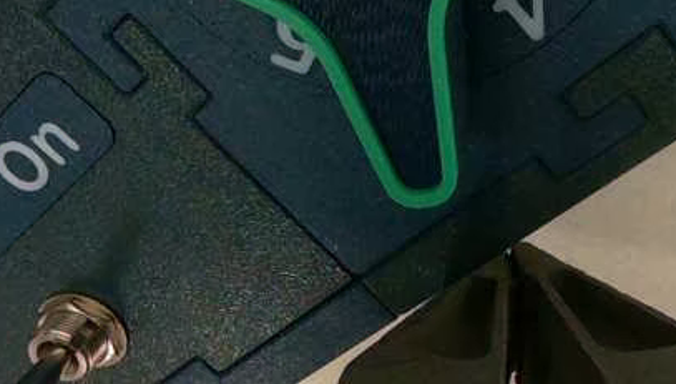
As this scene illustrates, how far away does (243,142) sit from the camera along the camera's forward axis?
120mm

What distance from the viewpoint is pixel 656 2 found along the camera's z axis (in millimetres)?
91

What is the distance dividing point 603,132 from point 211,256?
0.073 metres

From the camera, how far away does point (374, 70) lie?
10.1 centimetres

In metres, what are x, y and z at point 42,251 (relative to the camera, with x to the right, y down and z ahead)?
(-0.054, 0.011, 0.145)

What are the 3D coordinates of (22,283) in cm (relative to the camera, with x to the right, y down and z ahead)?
(-6.0, 1.7, 15.1)

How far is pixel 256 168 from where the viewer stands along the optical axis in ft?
0.402

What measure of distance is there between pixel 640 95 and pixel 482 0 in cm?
2.8

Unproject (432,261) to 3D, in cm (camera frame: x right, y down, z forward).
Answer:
(1.7, 1.2, 12.3)

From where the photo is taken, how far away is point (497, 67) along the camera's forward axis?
10.2 cm

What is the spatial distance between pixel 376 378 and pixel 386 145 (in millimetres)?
37

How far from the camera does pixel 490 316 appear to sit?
10.0 centimetres

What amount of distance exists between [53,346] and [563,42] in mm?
111

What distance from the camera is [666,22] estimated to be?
0.302ft

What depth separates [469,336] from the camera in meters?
0.094

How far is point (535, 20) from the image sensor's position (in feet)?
0.318
